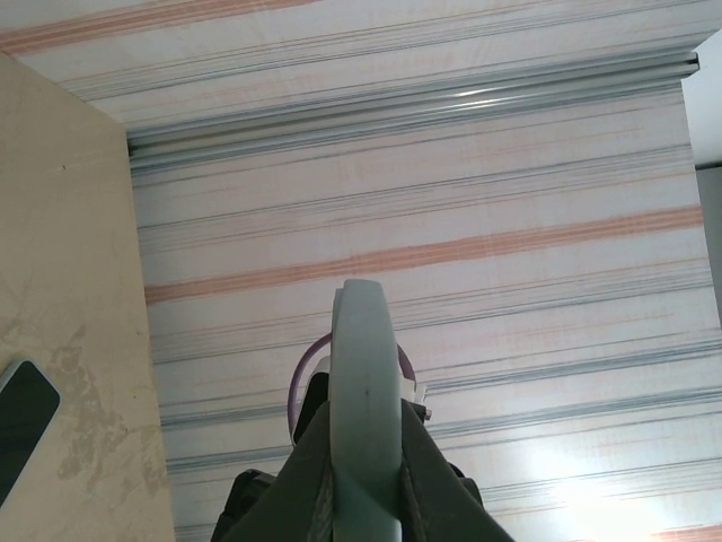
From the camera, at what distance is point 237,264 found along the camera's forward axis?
30.05 inches

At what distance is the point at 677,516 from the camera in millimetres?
723

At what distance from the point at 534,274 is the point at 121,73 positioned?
26.87 inches

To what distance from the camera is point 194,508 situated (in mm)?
752

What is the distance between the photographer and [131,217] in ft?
2.26

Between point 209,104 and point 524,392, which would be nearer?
point 209,104

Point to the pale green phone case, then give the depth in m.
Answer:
(363, 374), 0.079 m

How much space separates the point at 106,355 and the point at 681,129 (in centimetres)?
96.9

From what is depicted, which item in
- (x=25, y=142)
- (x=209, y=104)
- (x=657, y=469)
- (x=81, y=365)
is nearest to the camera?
(x=25, y=142)

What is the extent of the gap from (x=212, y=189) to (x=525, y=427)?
0.67 metres

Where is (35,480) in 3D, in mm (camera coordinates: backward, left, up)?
(-440, 325, -214)

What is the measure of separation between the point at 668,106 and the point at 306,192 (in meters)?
0.64

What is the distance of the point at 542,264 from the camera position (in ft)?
2.44

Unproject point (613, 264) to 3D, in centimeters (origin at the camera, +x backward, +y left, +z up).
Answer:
(-74.1, -43.6, 0.6)

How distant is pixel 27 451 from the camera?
0.42 m

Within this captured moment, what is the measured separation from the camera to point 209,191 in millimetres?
768

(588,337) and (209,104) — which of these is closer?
(209,104)

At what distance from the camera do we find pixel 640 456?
28.69 inches
